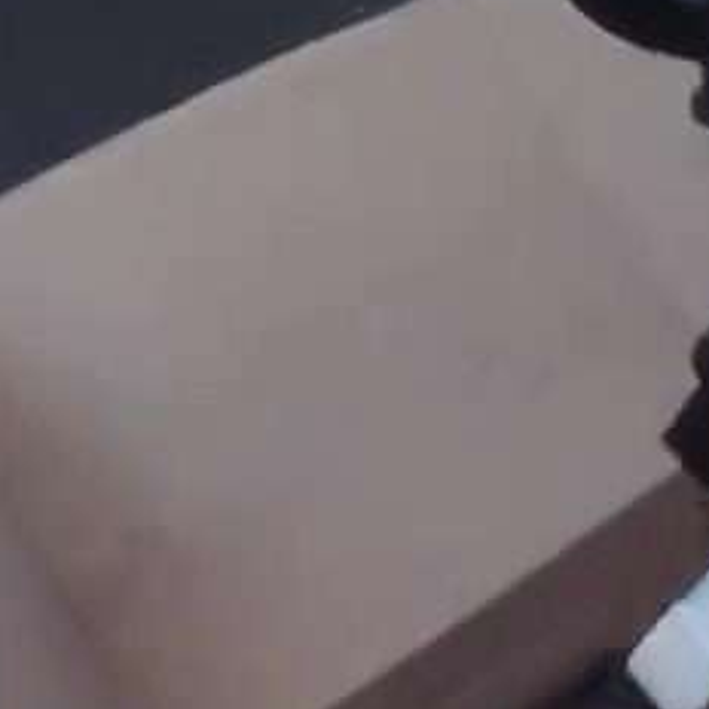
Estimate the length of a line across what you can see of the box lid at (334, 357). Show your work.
Real size ≈ 12.7 cm
Opposite edges: (172, 114), (492, 594)
Size in pixels = sqrt((492 - 172)^2 + (594 - 114)^2) = 577 px
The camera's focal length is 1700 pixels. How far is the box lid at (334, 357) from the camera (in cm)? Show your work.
Distance from the camera = focal length * real size / size in pixels = 1700 * 12.7 / 577 = 37.4 cm
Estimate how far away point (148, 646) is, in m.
0.344
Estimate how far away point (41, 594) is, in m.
0.329
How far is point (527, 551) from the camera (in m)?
0.368
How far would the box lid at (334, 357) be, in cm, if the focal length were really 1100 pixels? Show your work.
Distance from the camera = focal length * real size / size in pixels = 1100 * 12.7 / 577 = 24.2 cm
